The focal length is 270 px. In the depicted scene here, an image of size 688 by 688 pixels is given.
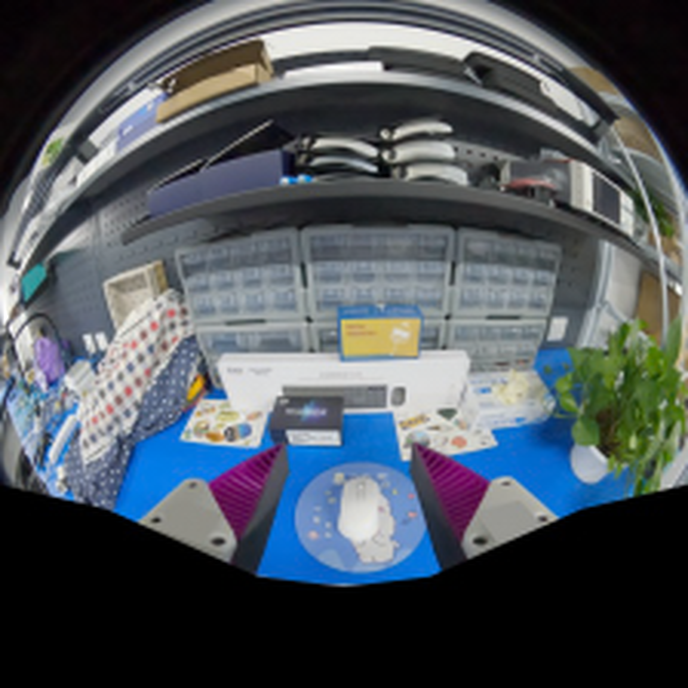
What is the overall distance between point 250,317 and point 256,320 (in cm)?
1.5

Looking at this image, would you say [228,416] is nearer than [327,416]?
No

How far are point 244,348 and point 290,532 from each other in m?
0.40

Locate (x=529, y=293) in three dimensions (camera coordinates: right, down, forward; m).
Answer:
(0.413, -0.111, 0.487)

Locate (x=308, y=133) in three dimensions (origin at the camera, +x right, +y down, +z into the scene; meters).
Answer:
(-0.058, -0.335, 0.328)

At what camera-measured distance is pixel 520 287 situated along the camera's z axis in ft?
1.58

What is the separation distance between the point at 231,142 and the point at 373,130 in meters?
0.34

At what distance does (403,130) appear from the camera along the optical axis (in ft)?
1.07

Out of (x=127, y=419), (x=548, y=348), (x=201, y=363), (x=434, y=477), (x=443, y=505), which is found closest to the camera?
(x=443, y=505)

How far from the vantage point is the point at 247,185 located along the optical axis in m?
0.34

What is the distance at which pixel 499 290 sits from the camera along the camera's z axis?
1.605 feet

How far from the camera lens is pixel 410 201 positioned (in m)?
0.55

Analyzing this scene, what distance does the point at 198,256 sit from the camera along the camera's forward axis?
1.570 ft

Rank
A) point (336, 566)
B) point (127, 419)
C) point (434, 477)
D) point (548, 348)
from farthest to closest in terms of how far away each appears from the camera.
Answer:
1. point (548, 348)
2. point (127, 419)
3. point (336, 566)
4. point (434, 477)

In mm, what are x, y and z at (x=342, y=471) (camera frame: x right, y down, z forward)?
(-4, 232, 449)

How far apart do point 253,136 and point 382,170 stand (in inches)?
8.74

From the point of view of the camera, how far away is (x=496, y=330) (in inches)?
21.15

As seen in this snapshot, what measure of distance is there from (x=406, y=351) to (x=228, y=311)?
38.1cm

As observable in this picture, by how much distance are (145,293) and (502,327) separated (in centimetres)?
101.2

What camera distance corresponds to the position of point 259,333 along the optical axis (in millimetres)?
564

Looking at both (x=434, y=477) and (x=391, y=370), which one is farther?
(x=391, y=370)

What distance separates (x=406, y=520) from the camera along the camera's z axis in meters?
0.35

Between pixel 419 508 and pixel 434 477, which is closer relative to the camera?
pixel 434 477
